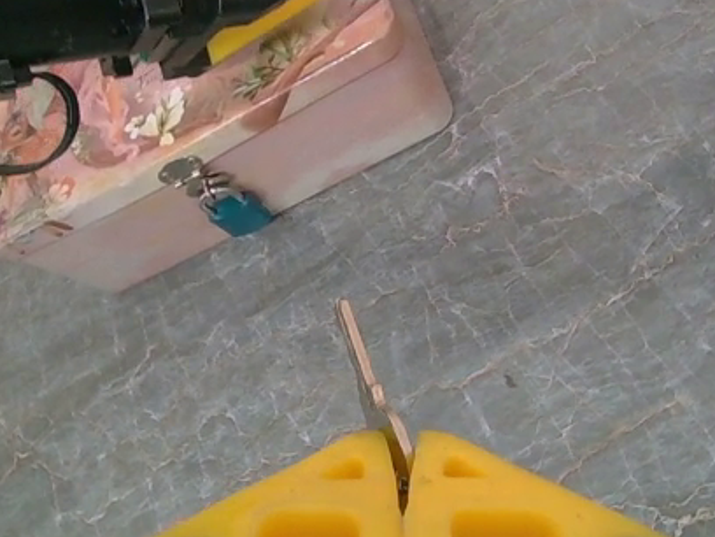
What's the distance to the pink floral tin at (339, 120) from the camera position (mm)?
320
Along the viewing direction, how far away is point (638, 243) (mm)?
290
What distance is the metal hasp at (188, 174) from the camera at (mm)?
327
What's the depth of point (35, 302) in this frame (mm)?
460
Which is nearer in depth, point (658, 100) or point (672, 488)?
point (672, 488)
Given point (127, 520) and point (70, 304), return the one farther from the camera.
point (70, 304)
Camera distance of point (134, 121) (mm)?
338
